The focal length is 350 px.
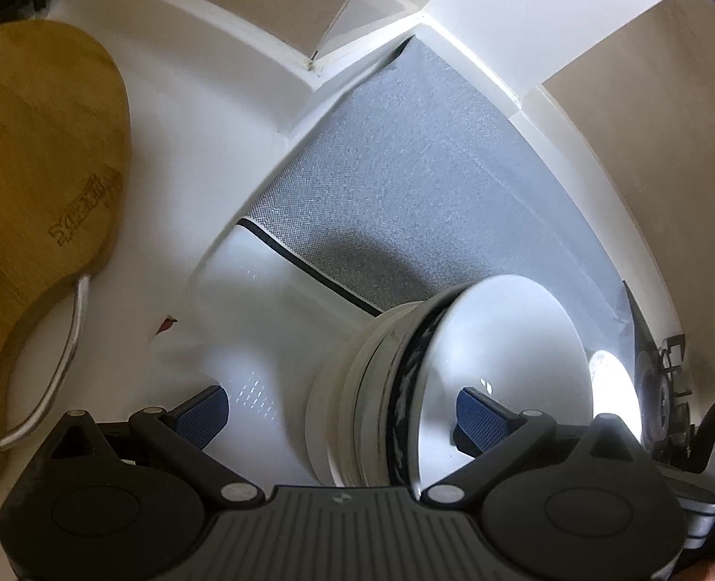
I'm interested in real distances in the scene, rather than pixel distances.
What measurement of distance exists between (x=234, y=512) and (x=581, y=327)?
40.4 cm

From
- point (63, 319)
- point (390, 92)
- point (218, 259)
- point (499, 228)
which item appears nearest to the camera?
point (63, 319)

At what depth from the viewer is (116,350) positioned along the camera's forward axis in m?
0.137

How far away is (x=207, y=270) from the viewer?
0.170 m

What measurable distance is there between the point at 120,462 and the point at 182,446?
1.8 centimetres

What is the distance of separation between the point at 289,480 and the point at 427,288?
151 millimetres

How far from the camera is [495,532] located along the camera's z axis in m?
0.045

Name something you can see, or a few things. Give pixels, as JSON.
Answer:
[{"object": "stove burner", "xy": [667, 396]}, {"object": "wooden cutting board", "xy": [38, 178]}]

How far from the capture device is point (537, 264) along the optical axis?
32.4 centimetres

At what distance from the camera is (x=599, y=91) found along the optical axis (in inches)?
14.09

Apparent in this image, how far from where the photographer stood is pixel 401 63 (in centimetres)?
27.2

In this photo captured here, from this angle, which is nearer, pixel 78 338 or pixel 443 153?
pixel 78 338

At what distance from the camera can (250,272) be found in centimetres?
18.1

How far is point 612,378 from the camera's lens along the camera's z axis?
0.300 meters

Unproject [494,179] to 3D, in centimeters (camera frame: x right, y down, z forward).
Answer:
(13.8, -11.2, 32.4)

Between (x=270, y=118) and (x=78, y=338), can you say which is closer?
(x=78, y=338)

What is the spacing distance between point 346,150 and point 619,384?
367mm

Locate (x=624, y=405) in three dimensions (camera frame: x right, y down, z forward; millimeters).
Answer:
(312, 129, 306)
